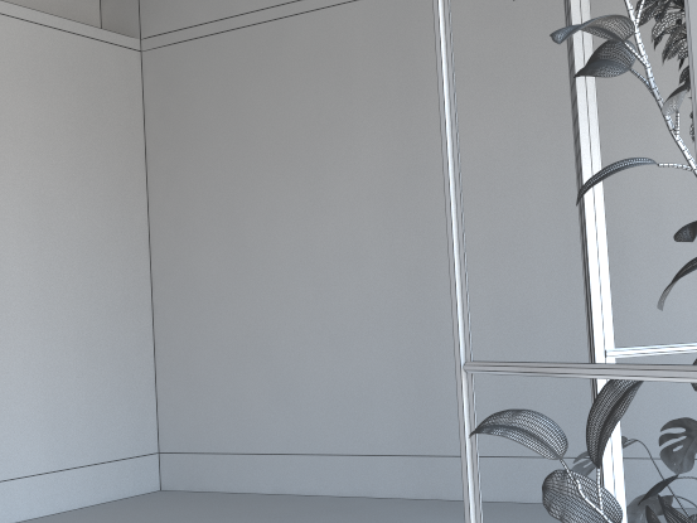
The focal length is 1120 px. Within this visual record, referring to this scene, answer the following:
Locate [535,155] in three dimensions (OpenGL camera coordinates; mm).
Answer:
(1292, 733, -7734)

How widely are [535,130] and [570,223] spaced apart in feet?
2.30

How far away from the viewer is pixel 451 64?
2.12 meters

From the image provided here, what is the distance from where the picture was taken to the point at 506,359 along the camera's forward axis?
25.6ft

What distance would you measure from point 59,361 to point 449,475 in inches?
122

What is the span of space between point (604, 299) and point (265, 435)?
667 centimetres

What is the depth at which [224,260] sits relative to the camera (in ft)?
30.0

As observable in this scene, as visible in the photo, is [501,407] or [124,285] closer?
[501,407]

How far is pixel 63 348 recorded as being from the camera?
28.4 ft

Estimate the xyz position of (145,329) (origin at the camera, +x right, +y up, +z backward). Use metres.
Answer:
(-1.71, -0.57, -9.45)

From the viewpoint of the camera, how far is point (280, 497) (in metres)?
8.64

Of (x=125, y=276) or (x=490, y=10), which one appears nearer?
(x=490, y=10)

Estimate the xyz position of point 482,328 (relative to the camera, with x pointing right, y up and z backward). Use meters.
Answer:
(0.95, -0.47, -7.91)

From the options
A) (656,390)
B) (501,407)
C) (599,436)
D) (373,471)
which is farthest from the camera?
(373,471)

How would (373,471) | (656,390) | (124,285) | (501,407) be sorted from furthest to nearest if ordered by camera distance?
(124,285), (373,471), (501,407), (656,390)

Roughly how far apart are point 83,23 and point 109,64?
2.26ft

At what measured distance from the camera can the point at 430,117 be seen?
26.8 feet

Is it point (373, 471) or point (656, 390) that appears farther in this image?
point (373, 471)

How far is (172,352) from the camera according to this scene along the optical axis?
942 cm

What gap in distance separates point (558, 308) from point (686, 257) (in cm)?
92

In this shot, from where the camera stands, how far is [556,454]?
1.75 meters

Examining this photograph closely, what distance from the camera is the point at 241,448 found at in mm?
9007

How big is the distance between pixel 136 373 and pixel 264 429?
1.24 meters
